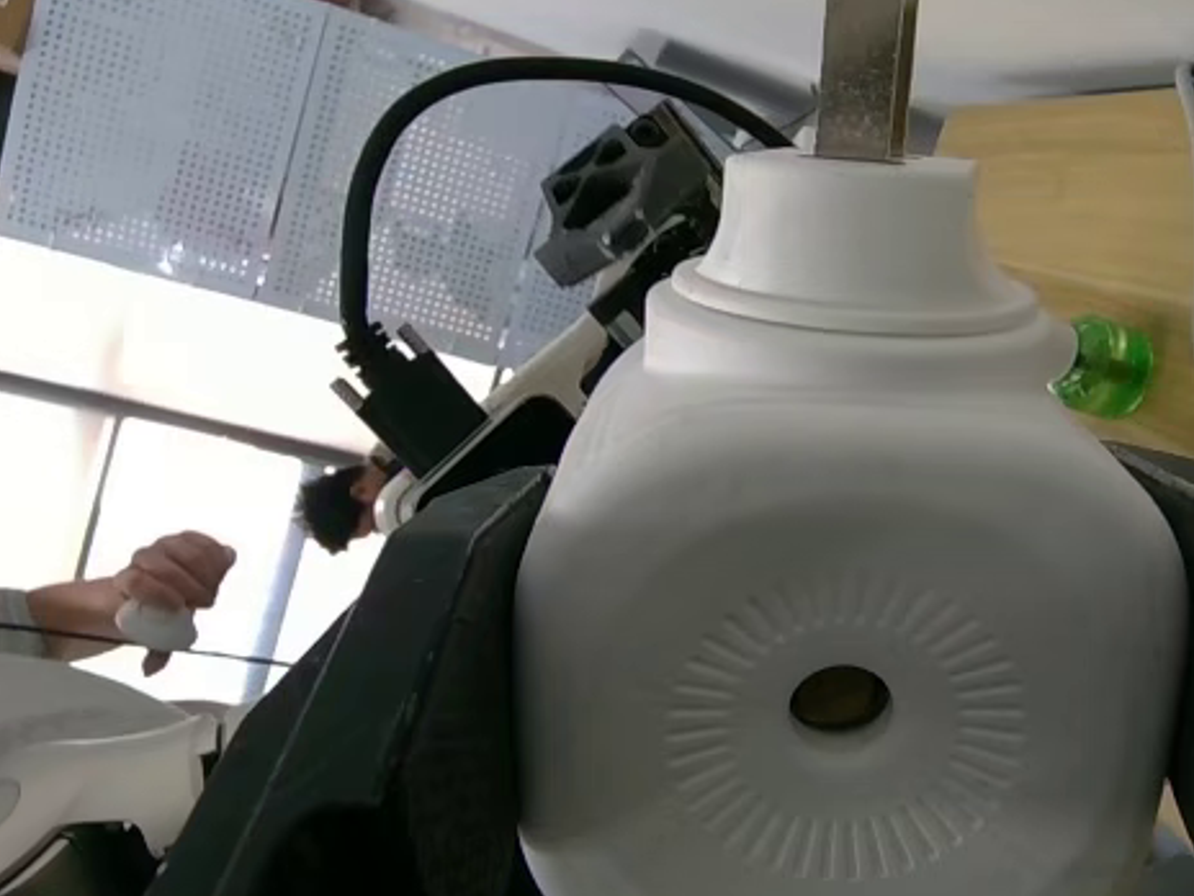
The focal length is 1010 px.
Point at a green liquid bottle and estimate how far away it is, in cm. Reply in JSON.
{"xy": [1110, 377], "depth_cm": 46.2}
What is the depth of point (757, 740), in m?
0.083
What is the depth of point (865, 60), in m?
0.088
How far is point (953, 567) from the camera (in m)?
0.078
